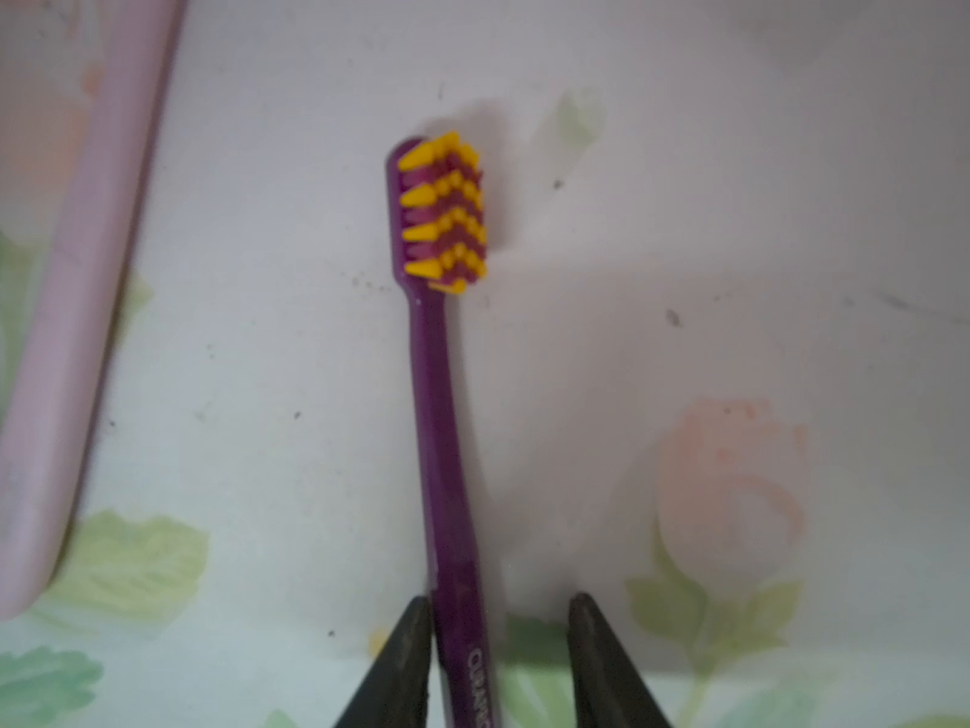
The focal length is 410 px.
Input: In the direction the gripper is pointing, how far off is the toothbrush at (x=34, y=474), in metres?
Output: I'd say 0.011 m.
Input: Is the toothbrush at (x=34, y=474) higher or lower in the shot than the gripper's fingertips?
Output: The toothbrush at (x=34, y=474) is higher in the shot.
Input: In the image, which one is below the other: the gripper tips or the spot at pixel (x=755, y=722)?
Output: The spot at pixel (x=755, y=722) appears below the gripper tips in the image.
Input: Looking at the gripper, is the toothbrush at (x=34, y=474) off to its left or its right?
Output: From what I can see, left.
